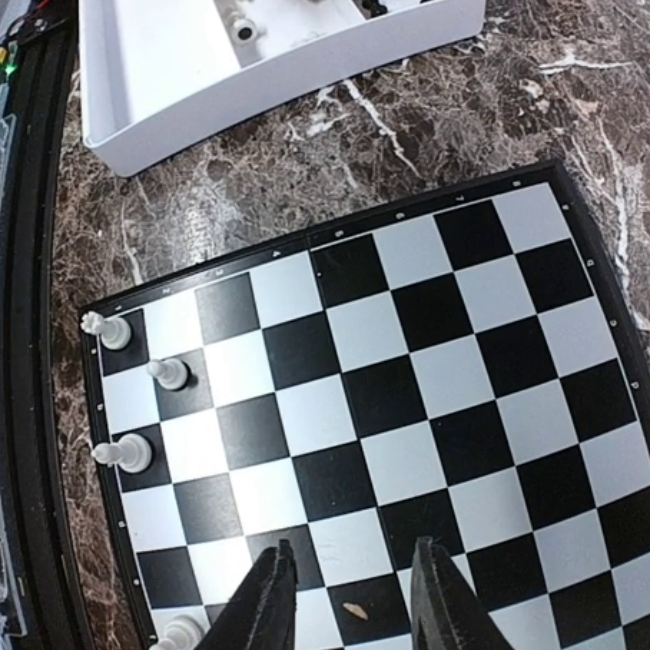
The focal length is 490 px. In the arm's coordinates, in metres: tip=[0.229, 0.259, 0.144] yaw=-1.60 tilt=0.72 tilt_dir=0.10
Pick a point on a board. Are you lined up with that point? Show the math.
Board: pixel (417, 367)
Spot straight below the gripper: (384, 506)
Offset right in the picture ≈ 0.015 m
Offset up in the picture ≈ 0.062 m
Picture right, in the arm's axes = (cos(yaw), sin(yaw)) = (cos(-1.60), sin(-1.60)) = (-0.029, -1.000)
Picture up, in the arm's axes = (-sin(yaw), cos(yaw)) = (1.000, -0.029)
Move = offset right × picture right + offset up × picture up = 0.015 × (-0.029, -1.000) + 0.062 × (1.000, -0.029) = (0.062, -0.017) m
New position = tip + move = (0.229, 0.259) + (0.062, -0.017) = (0.291, 0.242) m
Length of the move = √(0.062² + (-0.017)²) = 0.064 m
Lined up (within 0.02 m)? 0.064 ≥ 0.02, so no
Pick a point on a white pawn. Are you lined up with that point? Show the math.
White pawn: pixel (115, 332)
Spot straight below the gripper: (384, 506)
Offset right in the picture ≈ -0.138 m
Offset up in the picture ≈ 0.082 m
Picture right, in the arm's axes = (cos(yaw), sin(yaw)) = (cos(-1.60), sin(-1.60)) = (-0.029, -1.000)
Picture up, in the arm's axes = (-sin(yaw), cos(yaw)) = (1.000, -0.029)
Move = offset right × picture right + offset up × picture up = -0.138 × (-0.029, -1.000) + 0.082 × (1.000, -0.029) = (0.086, 0.136) m
New position = tip + move = (0.229, 0.259) + (0.086, 0.136) = (0.315, 0.395) m
Length of the move = √(0.086² + 0.136²) = 0.161 m
Lined up (within 0.02 m)? 0.161 ≥ 0.02, so no
